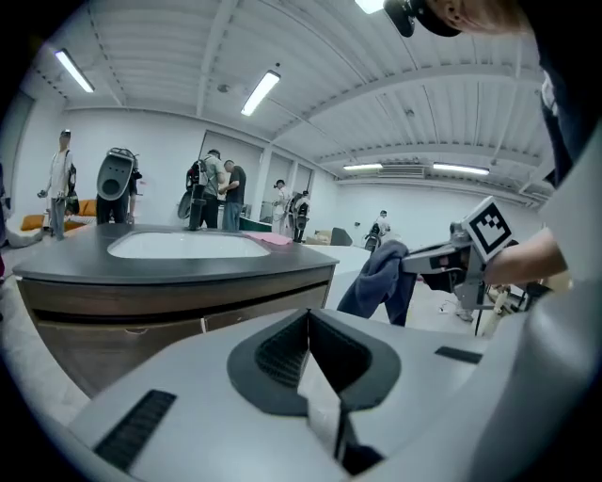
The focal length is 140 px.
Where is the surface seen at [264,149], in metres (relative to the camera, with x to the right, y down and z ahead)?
(-1.074, -2.536, 3.418)

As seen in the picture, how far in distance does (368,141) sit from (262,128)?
2.577 meters

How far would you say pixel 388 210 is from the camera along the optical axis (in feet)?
13.061

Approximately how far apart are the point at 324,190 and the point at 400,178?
2.516 m

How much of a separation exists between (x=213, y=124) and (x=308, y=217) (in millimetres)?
3575

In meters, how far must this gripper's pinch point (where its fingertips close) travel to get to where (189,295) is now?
0.233

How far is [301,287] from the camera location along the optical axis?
417mm

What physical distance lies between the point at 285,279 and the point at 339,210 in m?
5.346

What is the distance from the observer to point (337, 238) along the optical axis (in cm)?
237.2

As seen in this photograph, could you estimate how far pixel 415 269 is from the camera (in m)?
0.200

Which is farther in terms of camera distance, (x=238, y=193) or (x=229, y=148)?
(x=229, y=148)

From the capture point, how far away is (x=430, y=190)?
10.081 feet

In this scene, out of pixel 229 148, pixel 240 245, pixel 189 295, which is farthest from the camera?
pixel 229 148

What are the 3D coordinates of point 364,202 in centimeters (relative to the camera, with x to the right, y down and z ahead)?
(208.5, -133.8, 459.0)

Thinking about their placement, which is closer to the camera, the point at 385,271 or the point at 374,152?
the point at 385,271

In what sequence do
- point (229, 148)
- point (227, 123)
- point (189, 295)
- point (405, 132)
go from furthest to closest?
point (229, 148)
point (227, 123)
point (405, 132)
point (189, 295)

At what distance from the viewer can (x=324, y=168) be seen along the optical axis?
14.953ft

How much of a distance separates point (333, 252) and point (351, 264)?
13.75 inches

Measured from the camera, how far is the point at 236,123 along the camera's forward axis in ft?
8.499

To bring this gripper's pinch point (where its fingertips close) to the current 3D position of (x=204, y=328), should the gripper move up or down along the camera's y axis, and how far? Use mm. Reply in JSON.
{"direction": "down", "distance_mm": 128}

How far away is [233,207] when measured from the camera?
7.512 ft

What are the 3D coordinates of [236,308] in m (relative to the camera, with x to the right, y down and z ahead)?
(-0.149, 0.148, 0.280)

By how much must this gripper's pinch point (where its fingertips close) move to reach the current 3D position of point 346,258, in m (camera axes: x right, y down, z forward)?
(0.420, 0.116, 1.277)

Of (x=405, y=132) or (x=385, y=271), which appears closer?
(x=385, y=271)

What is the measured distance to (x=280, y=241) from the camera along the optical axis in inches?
23.93

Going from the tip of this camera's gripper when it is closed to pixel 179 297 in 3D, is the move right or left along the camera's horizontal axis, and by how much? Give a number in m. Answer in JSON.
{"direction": "left", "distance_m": 0.224}

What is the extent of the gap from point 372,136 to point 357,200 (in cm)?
245.8
